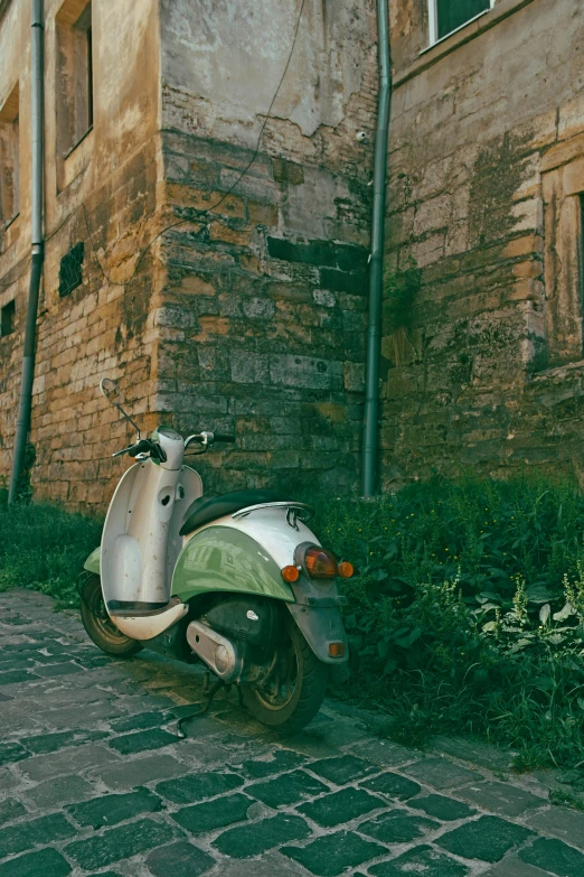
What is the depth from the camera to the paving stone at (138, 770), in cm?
270.3
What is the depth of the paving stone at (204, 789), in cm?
257.4
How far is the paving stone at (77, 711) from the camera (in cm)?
334.2
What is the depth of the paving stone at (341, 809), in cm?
243.0
